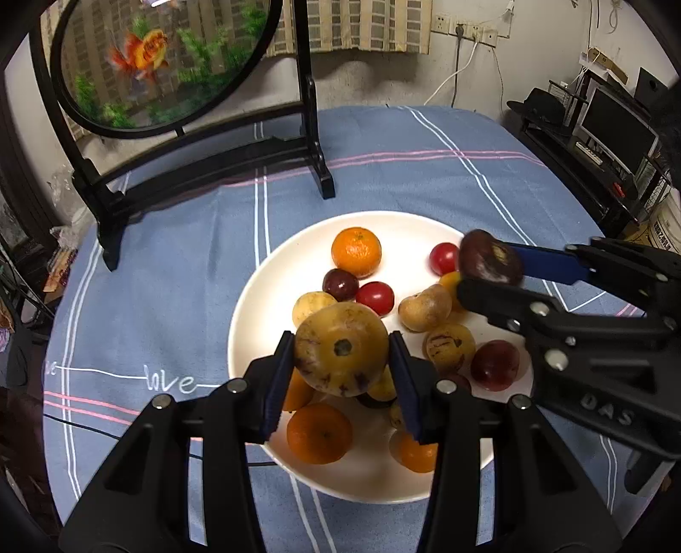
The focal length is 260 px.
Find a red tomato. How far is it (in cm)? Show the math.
Position in the image: (377, 296)
Endpoints: (361, 286), (393, 306)
Size in the image = √((393 − 361)² + (306 − 286)²) = 38 px
Actual size ≈ 3.1 cm
Depth = focal length × actual size ÷ size in the image = 260 × 3.1 ÷ 38 = 21.2 cm
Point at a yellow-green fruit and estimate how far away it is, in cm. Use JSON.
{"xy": [341, 342], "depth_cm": 10.8}
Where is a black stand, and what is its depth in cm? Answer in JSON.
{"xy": [266, 150], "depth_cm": 31.9}
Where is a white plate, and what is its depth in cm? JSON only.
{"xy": [367, 475], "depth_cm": 14.3}
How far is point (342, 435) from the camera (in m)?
0.144
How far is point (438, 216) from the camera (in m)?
0.291
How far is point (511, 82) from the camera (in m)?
0.775
